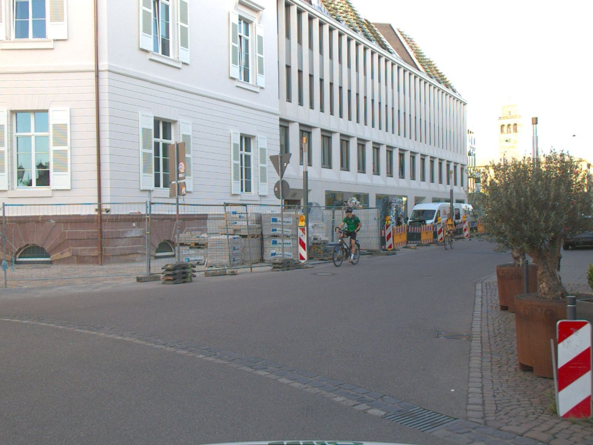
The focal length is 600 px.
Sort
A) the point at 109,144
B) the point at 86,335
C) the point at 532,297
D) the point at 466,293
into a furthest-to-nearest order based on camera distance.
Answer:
the point at 109,144 > the point at 466,293 > the point at 86,335 > the point at 532,297

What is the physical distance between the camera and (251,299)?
11637 millimetres

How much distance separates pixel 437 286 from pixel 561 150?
824 centimetres

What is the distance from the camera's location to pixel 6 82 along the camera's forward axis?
2091cm

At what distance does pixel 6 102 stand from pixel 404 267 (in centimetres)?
1477

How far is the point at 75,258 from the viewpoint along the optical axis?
69.0ft

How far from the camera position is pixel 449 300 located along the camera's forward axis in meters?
11.9

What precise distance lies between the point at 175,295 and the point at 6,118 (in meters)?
12.7

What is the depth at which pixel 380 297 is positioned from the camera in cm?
1219

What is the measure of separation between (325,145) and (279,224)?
16300 mm

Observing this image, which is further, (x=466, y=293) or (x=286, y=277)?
(x=286, y=277)

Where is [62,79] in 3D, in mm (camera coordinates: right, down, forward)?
(-8259, -4786, 20907)

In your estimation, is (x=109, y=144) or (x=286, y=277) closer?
(x=286, y=277)

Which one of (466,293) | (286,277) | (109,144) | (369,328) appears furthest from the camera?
(109,144)

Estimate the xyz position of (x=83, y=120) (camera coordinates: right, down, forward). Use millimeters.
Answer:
(-7497, -3432, 20926)

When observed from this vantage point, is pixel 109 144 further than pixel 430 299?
Yes

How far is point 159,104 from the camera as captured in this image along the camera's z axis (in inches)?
905

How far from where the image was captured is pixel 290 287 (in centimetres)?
1359

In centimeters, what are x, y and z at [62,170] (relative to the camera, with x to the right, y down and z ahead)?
(-826, -174, 2090)

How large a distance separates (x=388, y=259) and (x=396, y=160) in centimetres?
2612

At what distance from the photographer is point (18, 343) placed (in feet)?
24.7

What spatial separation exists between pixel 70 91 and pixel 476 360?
59.3ft

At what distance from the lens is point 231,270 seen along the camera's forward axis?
16841 millimetres
